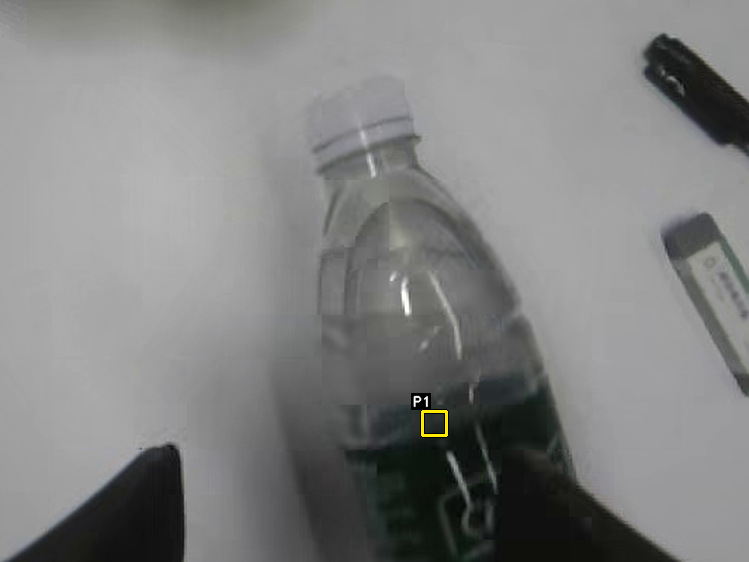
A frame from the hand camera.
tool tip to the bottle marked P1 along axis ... 2 inches
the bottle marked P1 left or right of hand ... Right
